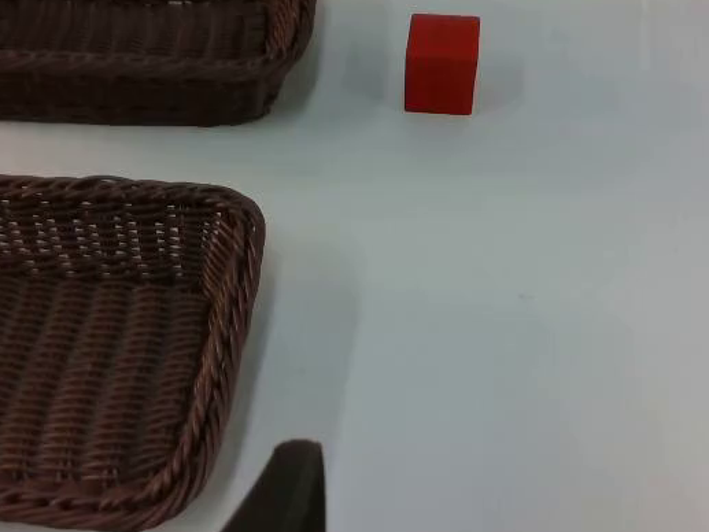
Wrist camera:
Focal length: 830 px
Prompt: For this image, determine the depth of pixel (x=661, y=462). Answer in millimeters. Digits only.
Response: 419

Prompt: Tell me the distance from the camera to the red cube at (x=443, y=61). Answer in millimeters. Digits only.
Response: 563

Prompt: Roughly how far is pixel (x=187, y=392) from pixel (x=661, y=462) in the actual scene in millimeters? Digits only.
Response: 244

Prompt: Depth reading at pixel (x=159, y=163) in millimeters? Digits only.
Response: 573

